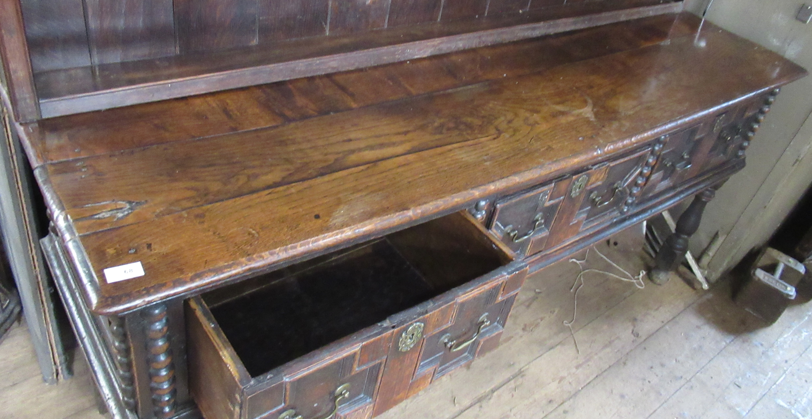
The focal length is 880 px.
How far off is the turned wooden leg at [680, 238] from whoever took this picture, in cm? Roughly 284 cm
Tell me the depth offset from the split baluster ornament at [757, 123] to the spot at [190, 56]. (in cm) Roughly -69 cm
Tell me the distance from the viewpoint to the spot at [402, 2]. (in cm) Roughly 206 cm
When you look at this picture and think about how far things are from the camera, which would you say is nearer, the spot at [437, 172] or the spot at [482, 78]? The spot at [437, 172]
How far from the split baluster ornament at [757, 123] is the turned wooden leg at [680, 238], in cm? Roughly 50 cm
